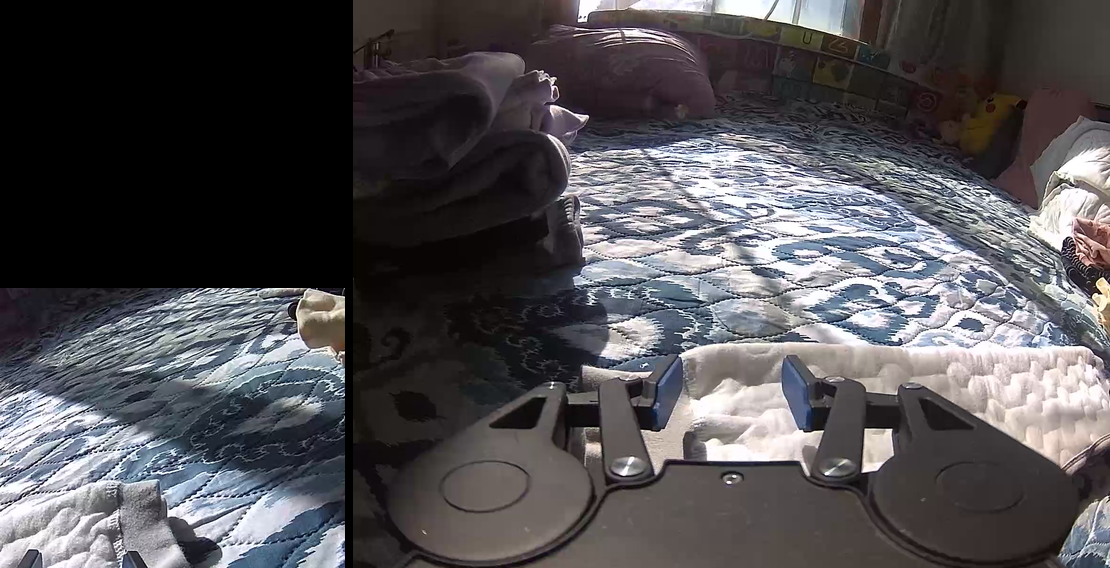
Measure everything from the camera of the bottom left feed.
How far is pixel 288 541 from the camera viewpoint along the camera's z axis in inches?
6.85

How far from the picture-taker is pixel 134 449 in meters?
0.306

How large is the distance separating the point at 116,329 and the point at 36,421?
0.444 metres

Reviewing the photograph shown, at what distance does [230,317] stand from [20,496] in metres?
0.425

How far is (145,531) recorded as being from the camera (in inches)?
7.11

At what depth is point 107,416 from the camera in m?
0.377

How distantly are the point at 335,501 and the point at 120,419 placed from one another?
0.227 m

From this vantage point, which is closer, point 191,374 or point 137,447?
point 137,447

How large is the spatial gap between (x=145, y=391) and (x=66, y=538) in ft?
0.796

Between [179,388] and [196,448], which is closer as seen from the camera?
[196,448]

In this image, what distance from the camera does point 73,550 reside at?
18.1 centimetres

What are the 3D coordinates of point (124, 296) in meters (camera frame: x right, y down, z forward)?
(-0.151, -0.465, 1.275)

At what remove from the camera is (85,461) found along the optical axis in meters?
0.311

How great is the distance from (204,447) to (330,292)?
28.3 centimetres

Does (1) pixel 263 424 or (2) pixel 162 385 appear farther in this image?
(2) pixel 162 385

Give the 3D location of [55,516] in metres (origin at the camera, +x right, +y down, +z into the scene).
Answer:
(-0.064, 0.049, 0.198)

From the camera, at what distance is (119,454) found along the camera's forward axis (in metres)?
0.304

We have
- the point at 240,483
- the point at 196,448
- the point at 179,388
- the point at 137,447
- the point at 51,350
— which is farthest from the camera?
the point at 51,350

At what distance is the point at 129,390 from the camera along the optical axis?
0.420 m

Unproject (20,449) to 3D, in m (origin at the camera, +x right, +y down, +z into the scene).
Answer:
(-0.158, 0.021, 0.371)

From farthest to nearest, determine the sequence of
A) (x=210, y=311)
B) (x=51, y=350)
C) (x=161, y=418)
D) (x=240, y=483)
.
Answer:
(x=51, y=350)
(x=210, y=311)
(x=161, y=418)
(x=240, y=483)

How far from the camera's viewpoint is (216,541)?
189mm

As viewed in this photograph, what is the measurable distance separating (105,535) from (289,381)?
219mm
